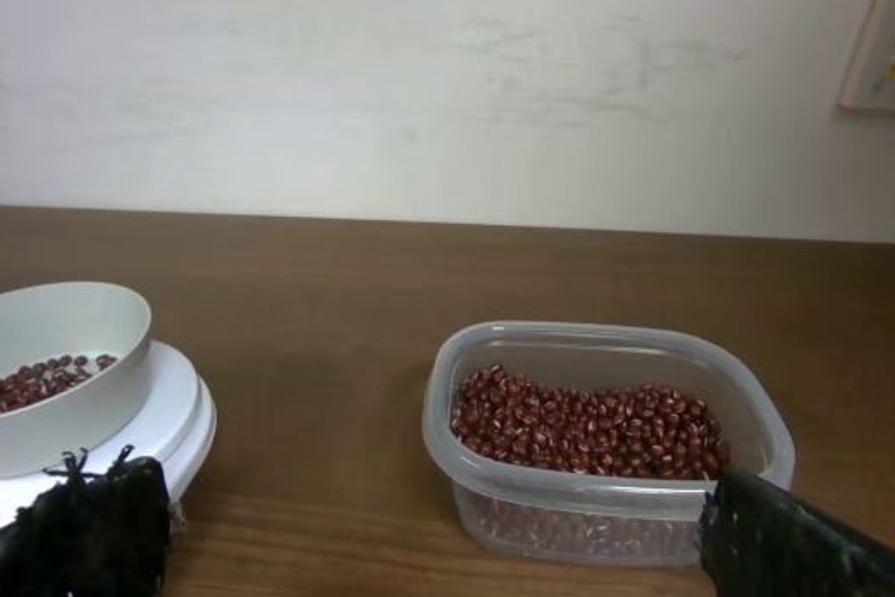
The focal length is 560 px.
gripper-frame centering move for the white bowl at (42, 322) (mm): left 237 / down 83
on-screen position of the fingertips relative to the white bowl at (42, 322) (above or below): below
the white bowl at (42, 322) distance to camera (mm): 324
